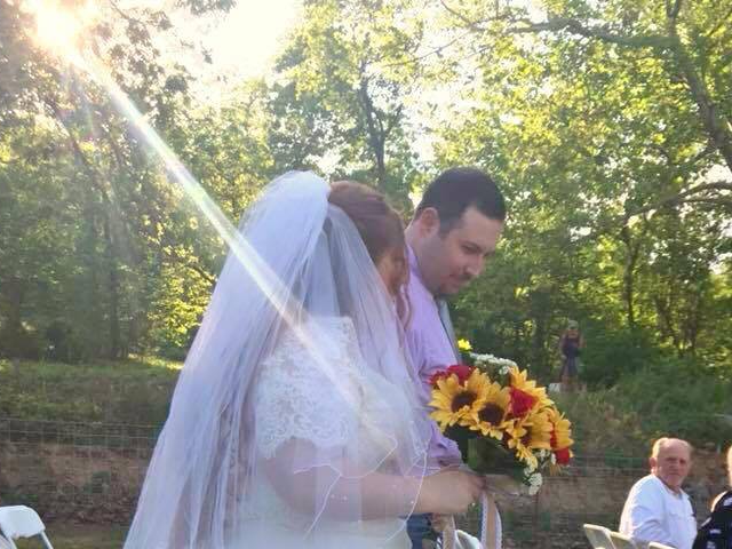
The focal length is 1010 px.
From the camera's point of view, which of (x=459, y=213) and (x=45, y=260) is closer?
(x=459, y=213)

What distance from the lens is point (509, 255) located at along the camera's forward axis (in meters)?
14.3

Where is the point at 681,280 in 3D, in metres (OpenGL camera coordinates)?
(6.09, -0.12, -19.45)

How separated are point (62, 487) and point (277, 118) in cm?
1851

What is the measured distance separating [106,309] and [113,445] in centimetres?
944

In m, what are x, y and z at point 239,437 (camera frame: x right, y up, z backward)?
(-0.25, -0.32, -2.00)

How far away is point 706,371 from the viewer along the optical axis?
15.1m

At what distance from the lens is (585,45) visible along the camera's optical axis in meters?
13.5

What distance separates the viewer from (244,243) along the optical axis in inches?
88.3

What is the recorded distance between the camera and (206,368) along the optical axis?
2062 mm

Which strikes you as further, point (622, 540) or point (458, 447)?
point (622, 540)

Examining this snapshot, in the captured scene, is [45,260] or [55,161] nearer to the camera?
[55,161]

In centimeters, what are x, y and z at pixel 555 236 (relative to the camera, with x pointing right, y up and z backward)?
(255, 52, -1358)

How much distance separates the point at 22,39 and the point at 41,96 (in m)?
0.75

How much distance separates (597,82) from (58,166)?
6.99m

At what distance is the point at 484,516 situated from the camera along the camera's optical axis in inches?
93.2

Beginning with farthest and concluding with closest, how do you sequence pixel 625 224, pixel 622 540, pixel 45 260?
pixel 45 260 > pixel 625 224 > pixel 622 540

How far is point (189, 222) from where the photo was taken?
12155 millimetres

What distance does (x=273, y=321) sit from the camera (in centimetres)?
200

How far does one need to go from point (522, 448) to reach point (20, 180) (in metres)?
11.4

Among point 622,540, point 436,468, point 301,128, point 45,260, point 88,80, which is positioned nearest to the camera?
point 436,468

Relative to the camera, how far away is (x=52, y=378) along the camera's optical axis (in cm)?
1224

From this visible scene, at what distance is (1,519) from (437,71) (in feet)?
34.4
